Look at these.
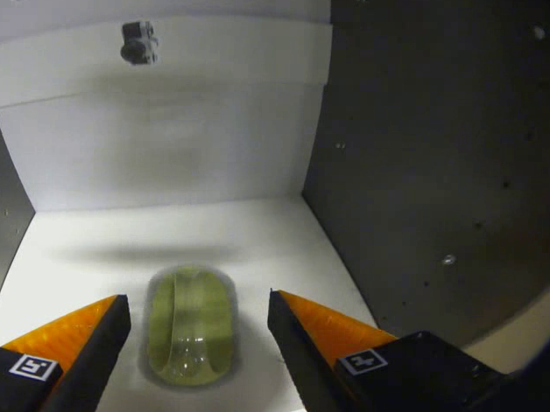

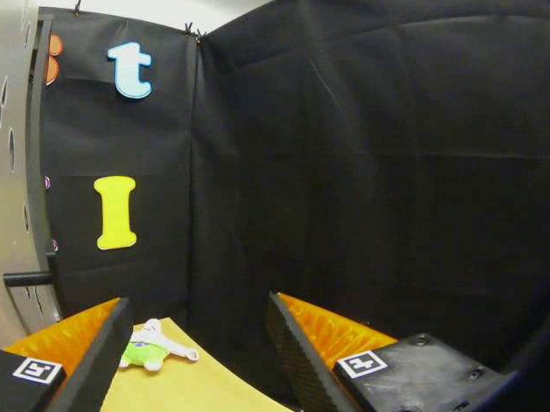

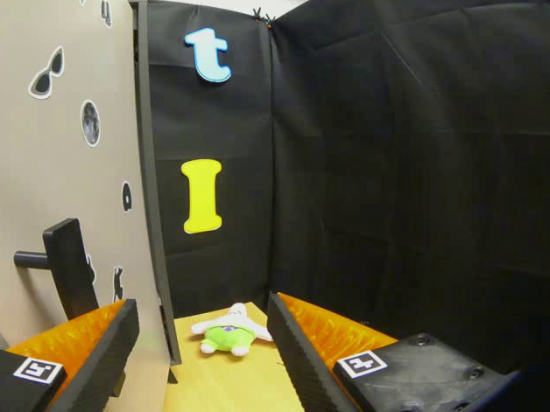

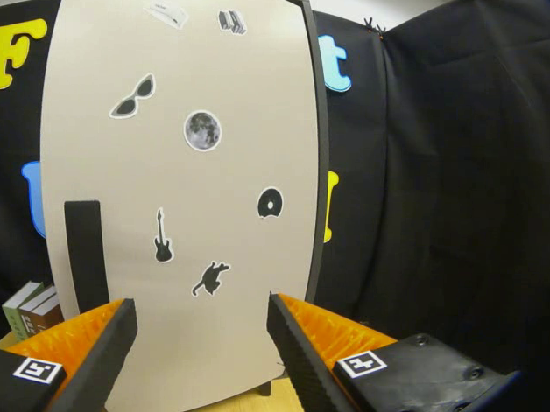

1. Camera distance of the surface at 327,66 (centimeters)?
111.9 cm.
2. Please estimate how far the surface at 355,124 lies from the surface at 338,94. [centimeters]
17.0 cm.
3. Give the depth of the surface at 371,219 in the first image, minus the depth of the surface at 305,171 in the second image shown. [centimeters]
-69.0 cm.
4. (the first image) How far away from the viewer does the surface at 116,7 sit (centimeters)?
15.2 cm.
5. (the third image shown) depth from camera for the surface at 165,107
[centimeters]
102.0 cm.
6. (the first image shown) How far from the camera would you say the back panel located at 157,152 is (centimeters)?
26.3 cm.
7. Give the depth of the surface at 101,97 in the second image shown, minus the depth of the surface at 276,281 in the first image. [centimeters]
67.6 cm.
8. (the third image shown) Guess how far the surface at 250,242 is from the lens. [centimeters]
138.6 cm.
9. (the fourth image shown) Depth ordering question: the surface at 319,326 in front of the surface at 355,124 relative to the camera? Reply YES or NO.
YES.
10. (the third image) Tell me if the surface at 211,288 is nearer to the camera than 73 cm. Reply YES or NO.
NO.
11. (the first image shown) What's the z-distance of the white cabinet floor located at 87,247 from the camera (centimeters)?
23.8 cm.
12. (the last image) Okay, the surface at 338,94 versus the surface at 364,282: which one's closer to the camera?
The surface at 338,94.
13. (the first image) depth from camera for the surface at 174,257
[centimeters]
25.3 cm.
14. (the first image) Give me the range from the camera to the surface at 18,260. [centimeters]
19.9 cm.
